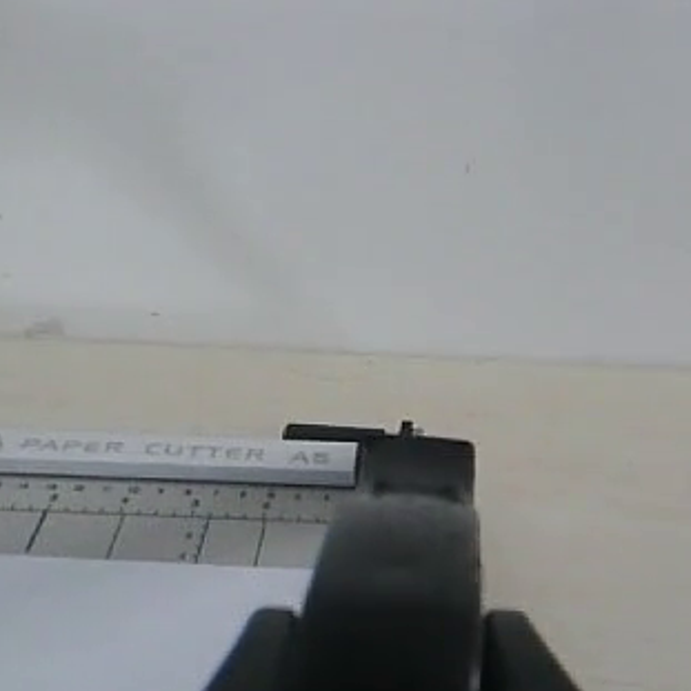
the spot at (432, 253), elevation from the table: 6.2 cm
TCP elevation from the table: 19.6 cm
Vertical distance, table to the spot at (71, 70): 14.2 cm
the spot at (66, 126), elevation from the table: 11.7 cm
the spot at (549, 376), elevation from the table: 0.0 cm
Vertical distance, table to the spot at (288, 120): 12.4 cm
